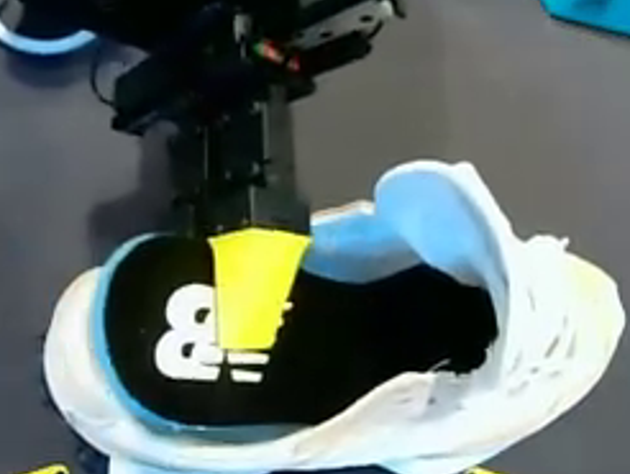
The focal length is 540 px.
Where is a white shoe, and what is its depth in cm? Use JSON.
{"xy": [428, 426], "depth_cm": 19.9}
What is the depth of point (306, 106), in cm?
34.6
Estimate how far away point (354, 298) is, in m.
0.186
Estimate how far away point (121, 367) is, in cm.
15.2
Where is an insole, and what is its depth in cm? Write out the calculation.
Position in the image: (349, 336)
Edge pixels: (286, 424), (305, 271)
Apparent size = sqrt((305 - 286)^2 + (424 - 271)^2) = 154 px
Physical size ≈ 5.2 cm
Depth = focal length * physical size / apparent size = 540 * 5.2 / 154 = 18.2 cm
